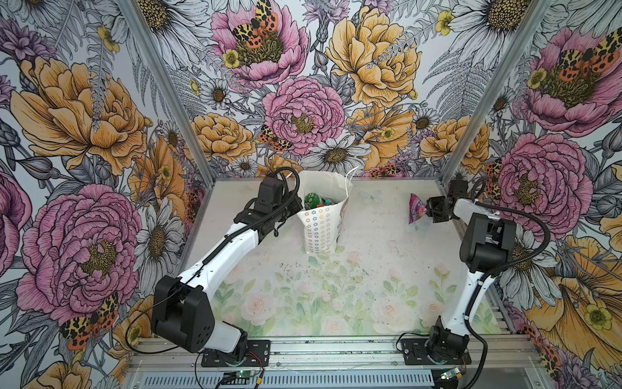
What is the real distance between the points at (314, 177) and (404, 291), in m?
0.525
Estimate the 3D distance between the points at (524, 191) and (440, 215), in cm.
26.4
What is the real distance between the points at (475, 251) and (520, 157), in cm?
46.3
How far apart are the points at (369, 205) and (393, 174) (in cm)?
26.1
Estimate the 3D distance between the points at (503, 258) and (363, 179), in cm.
77.5
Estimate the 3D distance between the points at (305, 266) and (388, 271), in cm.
31.6
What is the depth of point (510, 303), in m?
0.868
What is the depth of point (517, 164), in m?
0.829
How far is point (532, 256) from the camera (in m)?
0.514
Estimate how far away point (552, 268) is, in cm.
71.2
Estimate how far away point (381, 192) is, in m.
1.191
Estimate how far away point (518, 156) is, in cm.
82.6
